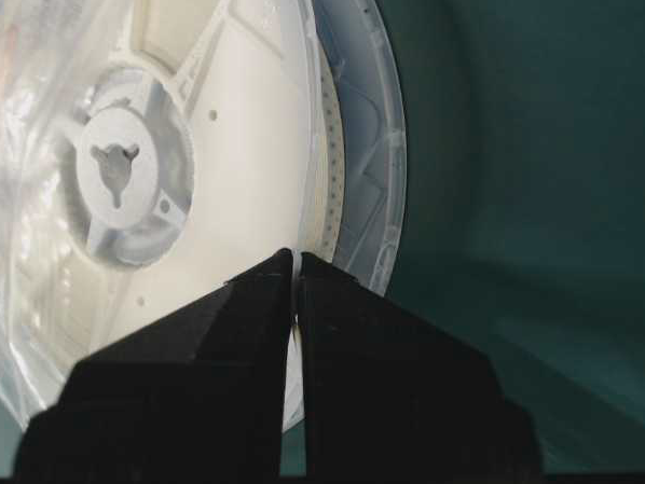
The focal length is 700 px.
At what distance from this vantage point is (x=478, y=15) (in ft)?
0.472

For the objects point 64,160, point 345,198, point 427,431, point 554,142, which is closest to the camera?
point 427,431

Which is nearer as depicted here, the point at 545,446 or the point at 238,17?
the point at 545,446

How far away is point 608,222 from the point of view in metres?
0.135

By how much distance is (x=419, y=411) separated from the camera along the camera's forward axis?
0.250 ft

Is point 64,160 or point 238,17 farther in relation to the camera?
point 64,160

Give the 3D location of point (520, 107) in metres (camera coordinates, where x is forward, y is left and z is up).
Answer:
(0.142, -0.040, 0.027)

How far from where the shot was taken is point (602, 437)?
5.55 inches

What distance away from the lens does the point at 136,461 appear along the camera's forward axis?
0.078m

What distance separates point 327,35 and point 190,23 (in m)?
0.044

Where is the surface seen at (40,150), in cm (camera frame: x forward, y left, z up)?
(23.1, 9.4, 3.0)

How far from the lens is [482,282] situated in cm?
15.1

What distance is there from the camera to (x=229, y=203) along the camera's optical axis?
18.7cm

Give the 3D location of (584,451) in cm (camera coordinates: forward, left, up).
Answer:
(14.3, -5.3, -4.3)

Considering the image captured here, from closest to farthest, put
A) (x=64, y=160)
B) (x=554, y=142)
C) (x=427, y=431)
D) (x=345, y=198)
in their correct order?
(x=427, y=431)
(x=554, y=142)
(x=345, y=198)
(x=64, y=160)

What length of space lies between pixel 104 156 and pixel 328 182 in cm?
8.4

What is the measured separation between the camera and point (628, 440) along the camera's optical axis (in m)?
0.138

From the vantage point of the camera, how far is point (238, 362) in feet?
0.306

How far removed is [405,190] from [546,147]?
0.107 feet

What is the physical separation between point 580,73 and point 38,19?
0.168 meters

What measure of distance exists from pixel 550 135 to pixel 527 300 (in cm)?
3.4

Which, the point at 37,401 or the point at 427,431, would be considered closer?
the point at 427,431

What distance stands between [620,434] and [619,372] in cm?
1.3
